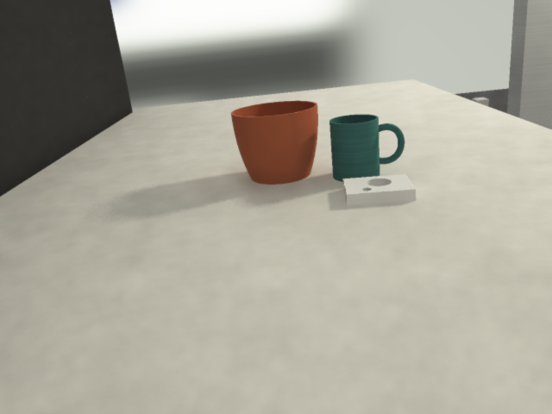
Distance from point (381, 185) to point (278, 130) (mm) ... 165 millimetres
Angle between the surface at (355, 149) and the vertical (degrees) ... 0 degrees
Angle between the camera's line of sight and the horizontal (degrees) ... 20 degrees
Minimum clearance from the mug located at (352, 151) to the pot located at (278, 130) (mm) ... 21 millimetres
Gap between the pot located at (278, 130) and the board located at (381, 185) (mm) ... 77 millimetres
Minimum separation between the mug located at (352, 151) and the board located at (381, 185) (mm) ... 26 millimetres
